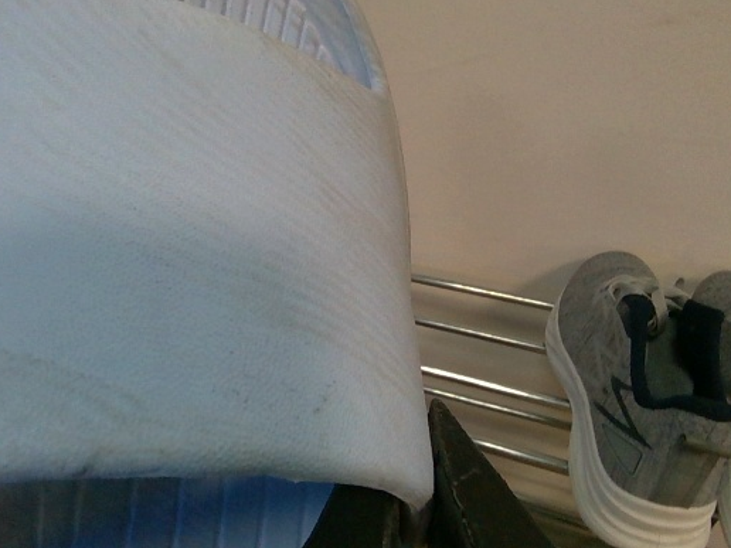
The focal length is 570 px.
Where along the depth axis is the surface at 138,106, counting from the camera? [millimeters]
76

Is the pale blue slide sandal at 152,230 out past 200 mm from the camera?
nope

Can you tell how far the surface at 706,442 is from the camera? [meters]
0.278

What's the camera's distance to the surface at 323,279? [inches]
3.0

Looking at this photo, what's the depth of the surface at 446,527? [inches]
2.9

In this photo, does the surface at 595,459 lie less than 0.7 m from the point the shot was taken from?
yep

